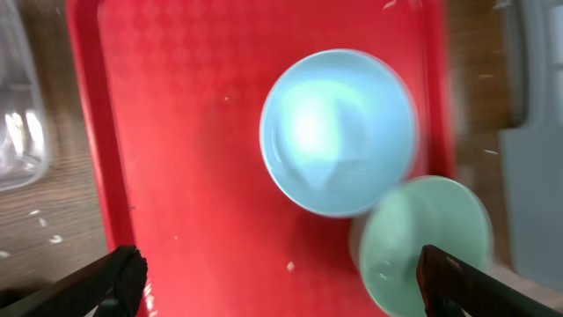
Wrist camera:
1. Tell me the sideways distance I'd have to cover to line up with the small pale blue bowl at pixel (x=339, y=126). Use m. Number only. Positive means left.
-0.050
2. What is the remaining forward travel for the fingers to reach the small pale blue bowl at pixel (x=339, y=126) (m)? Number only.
0.167
